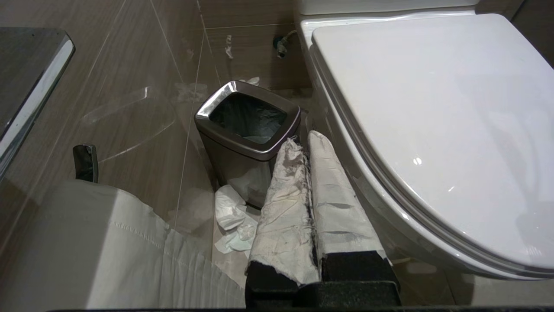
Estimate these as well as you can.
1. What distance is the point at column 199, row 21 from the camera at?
Roughly 83.5 centimeters from the viewpoint.
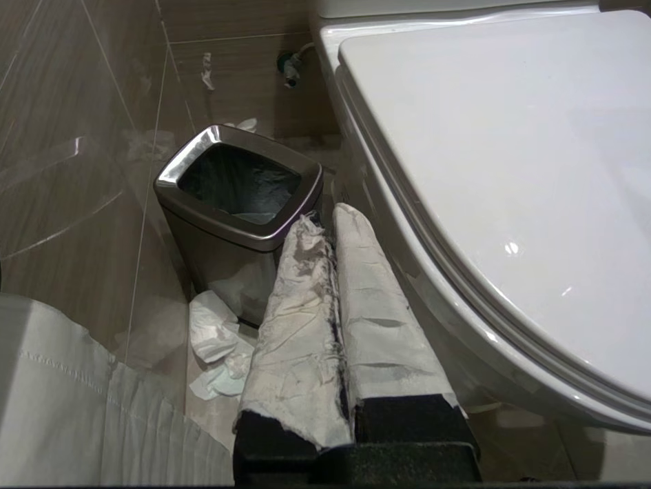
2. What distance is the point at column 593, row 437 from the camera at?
Roughly 73.4 centimeters from the viewpoint.
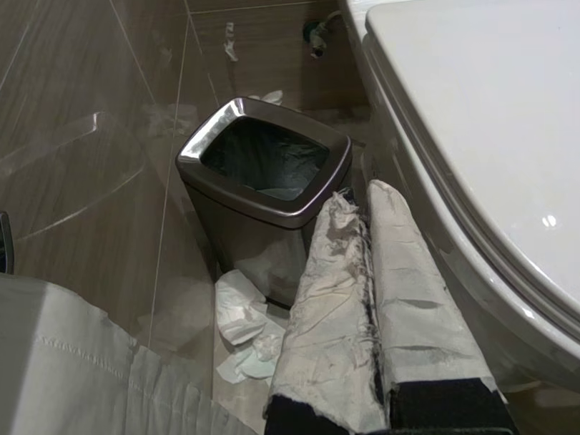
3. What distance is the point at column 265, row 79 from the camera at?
Roughly 105.3 centimeters from the viewpoint.
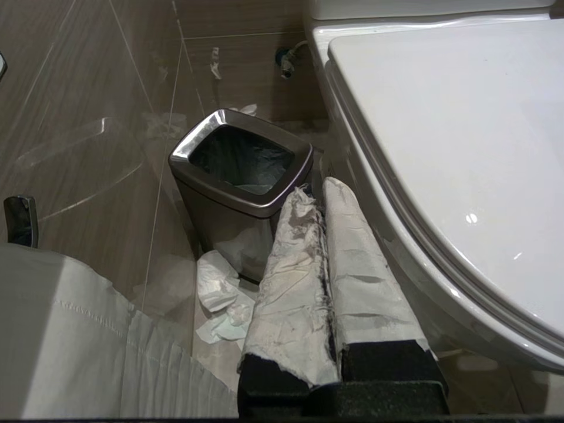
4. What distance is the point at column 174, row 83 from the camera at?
Roughly 80.2 centimeters from the viewpoint.
